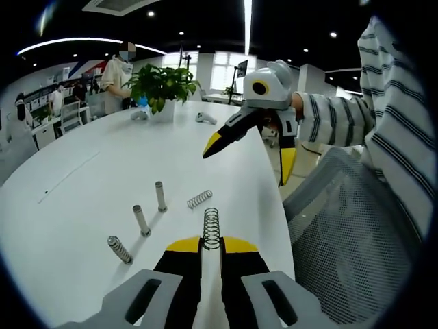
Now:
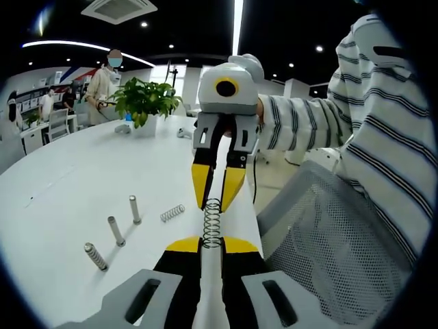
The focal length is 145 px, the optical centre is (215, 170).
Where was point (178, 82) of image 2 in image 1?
[192, 68]
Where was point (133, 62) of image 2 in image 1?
[143, 51]
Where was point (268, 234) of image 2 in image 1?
[295, 219]
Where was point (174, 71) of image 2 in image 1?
[187, 57]
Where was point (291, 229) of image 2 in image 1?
[317, 215]
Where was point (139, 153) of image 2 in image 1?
[159, 138]
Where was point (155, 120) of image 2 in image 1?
[173, 106]
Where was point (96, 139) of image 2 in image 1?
[112, 127]
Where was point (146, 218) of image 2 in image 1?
[172, 205]
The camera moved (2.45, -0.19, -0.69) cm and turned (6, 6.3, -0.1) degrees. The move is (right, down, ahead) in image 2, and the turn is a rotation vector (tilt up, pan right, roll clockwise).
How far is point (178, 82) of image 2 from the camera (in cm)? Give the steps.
Match in image 1: (192, 68)
Lens distortion: too large to triangulate
Depth by eye ≈ 475.3 cm
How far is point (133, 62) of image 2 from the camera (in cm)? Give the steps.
Match in image 1: (143, 51)
Lens distortion: too large to triangulate
Depth by eye ≈ 380.0 cm
